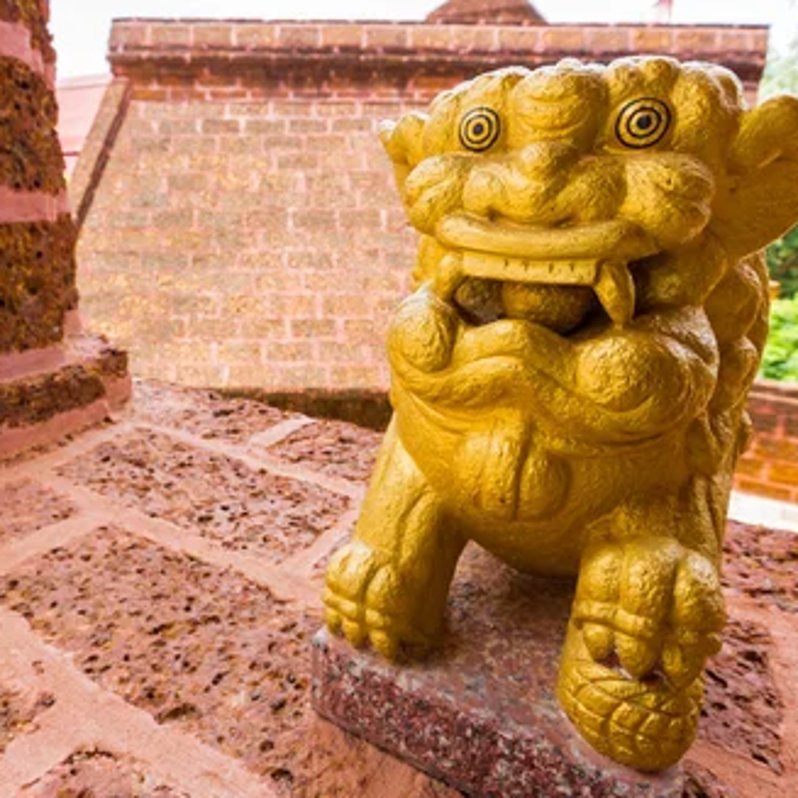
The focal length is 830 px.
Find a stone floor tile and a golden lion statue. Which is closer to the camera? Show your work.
Stone floor tile: at (189, 652), depth ~ 59.1 cm
Golden lion statue: at (584, 367), depth ~ 39.8 cm
Comparison: 39.8 < 59.1
Closer to the camera: golden lion statue
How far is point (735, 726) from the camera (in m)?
0.534
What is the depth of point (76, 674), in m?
0.574
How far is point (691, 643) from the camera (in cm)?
42.0
